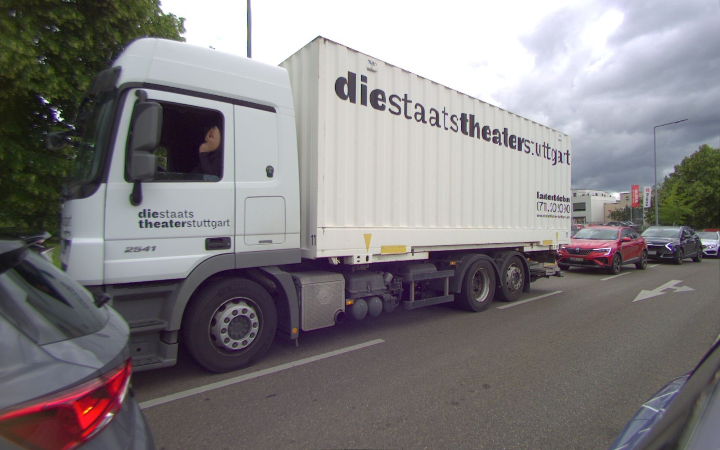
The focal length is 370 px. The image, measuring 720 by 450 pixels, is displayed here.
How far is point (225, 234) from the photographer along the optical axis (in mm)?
3760

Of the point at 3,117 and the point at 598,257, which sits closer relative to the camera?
the point at 3,117

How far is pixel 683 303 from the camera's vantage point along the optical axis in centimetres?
722

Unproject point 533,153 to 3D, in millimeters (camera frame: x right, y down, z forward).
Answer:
(3722, -1353, 7780)

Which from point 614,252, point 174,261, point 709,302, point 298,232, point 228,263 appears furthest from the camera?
point 614,252

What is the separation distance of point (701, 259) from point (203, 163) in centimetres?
2238

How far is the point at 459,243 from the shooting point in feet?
20.6

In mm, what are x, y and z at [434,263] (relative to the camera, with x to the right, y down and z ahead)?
(1320, 691, 6199)

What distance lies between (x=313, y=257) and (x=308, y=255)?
0.30ft

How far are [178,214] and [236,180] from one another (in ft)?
2.17

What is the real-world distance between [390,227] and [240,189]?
2178 millimetres

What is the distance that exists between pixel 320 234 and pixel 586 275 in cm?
1051

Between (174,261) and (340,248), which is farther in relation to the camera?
(340,248)

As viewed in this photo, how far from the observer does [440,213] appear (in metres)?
5.87

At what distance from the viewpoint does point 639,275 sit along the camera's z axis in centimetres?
1134

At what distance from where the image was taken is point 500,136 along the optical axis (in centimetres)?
703

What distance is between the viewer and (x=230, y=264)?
3758mm

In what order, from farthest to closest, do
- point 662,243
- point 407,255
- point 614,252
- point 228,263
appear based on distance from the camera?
1. point 662,243
2. point 614,252
3. point 407,255
4. point 228,263

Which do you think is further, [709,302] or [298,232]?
[709,302]

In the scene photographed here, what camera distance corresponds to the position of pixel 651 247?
1608 centimetres

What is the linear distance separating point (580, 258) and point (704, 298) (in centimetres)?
448

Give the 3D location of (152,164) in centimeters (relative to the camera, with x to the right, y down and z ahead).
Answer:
(-167, -45, 307)

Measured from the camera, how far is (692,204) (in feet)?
124
